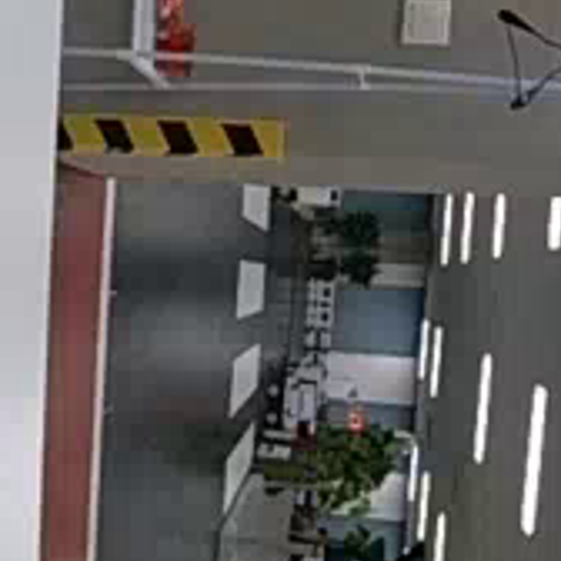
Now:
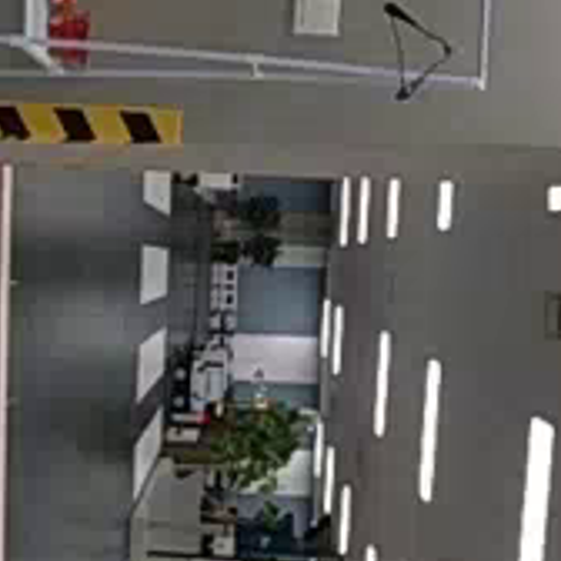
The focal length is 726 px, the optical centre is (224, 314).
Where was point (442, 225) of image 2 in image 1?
[553, 244]
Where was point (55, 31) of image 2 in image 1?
[161, 45]
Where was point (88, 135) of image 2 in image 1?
[191, 148]
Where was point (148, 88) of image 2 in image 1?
[253, 101]
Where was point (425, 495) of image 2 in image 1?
[528, 528]
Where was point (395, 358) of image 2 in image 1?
[498, 383]
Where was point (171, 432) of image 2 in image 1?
[263, 448]
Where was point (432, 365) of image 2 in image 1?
[538, 391]
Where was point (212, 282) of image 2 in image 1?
[307, 298]
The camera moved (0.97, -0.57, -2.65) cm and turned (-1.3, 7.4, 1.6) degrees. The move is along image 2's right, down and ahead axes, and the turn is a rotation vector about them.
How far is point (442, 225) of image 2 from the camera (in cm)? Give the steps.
Same point in image 1: (553, 244)
Lens distortion: small
Without the rotation = (553, 244) rotated by (1.3, -7.4, -1.6) degrees = (444, 224)
Shift in x = 444 - 442 = 2 px, too small to triangulate
Estimated depth ~ 647.0 cm
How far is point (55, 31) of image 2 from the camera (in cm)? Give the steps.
Same point in image 1: (161, 45)
Lens distortion: small
Without the rotation = (161, 45) rotated by (1.3, -7.4, -1.6) degrees = (56, 24)
Shift in y = 24 - 31 = -7 px, too small to triangulate
Estimated depth ~ 184.7 cm
